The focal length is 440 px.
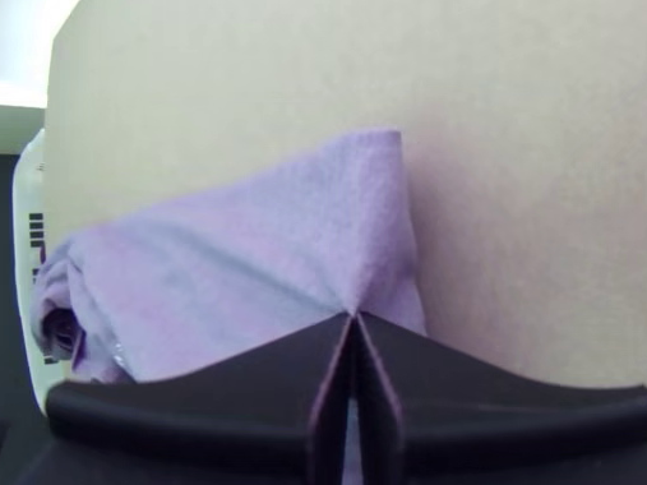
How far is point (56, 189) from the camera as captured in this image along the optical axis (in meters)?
0.484

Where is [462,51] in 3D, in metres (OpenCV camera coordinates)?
(0.047, -0.065, 0.135)

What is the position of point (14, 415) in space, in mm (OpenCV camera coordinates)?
(-1169, 669, 1254)

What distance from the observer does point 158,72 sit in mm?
276

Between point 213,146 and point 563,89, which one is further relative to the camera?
point 213,146

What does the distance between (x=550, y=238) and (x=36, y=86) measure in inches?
41.76

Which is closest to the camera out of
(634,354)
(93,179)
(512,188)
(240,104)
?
(634,354)

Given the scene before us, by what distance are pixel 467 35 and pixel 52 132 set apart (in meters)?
0.560

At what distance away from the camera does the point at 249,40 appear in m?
0.209

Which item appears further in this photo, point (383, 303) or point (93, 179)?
point (93, 179)

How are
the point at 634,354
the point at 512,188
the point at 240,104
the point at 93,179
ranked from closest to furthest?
the point at 634,354, the point at 512,188, the point at 240,104, the point at 93,179

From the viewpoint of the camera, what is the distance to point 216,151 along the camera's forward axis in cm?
23.1

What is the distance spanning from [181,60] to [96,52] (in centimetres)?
20.0

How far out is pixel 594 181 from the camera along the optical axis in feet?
0.362

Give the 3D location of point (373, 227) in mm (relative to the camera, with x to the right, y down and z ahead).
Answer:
(14, -4, 125)

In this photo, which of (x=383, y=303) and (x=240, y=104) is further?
(x=240, y=104)

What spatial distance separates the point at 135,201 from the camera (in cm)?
30.6

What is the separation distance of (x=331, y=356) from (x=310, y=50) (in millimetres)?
151

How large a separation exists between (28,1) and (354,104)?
64.4 cm

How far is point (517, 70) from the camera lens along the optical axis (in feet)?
0.402

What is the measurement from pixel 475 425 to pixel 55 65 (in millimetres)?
670

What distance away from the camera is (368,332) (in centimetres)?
8.3

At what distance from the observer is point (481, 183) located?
13.5cm
